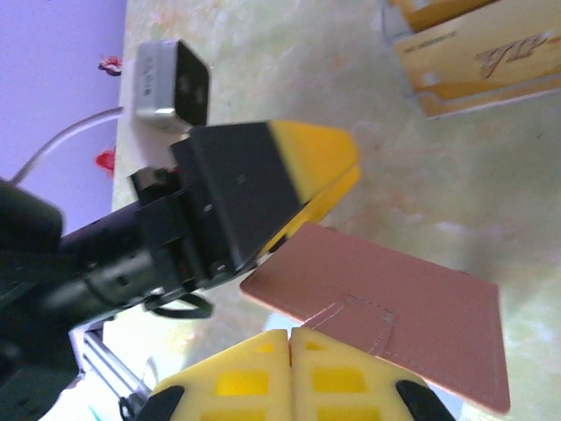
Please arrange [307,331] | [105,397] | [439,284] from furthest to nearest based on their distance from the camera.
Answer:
[105,397] → [439,284] → [307,331]

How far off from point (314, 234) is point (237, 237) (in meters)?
0.054

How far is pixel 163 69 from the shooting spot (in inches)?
6.85

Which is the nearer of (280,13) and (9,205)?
(9,205)

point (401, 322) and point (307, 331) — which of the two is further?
point (401, 322)

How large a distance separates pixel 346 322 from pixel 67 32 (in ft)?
2.257

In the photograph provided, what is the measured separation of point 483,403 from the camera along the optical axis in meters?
0.104

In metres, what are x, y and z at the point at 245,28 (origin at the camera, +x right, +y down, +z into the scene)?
(-0.037, -0.183, 0.341)

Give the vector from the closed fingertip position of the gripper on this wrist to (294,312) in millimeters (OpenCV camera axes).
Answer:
(3, 2, 37)

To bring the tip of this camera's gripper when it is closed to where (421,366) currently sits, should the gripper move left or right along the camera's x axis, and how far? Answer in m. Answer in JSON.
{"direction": "right", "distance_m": 0.044}

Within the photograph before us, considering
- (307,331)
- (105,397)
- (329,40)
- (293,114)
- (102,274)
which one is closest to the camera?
(307,331)

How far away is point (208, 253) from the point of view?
0.144m

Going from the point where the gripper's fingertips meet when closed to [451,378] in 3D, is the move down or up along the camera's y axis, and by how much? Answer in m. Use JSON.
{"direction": "down", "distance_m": 0.018}

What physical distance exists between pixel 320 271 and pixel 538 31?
0.142 metres

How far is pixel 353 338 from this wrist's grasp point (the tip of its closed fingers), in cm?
3.7

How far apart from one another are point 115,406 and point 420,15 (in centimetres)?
63.8

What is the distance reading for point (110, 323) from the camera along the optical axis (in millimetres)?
557

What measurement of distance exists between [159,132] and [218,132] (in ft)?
0.212

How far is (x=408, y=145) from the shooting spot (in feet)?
0.726

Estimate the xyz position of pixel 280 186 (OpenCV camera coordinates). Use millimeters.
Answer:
(-1, -9, 130)

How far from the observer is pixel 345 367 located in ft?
0.233

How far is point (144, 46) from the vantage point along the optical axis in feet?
0.580

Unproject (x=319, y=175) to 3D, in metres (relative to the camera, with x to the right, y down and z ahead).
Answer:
(0.014, -0.014, 0.132)

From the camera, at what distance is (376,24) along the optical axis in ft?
0.787

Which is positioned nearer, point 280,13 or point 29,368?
point 29,368

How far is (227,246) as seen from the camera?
0.137 meters
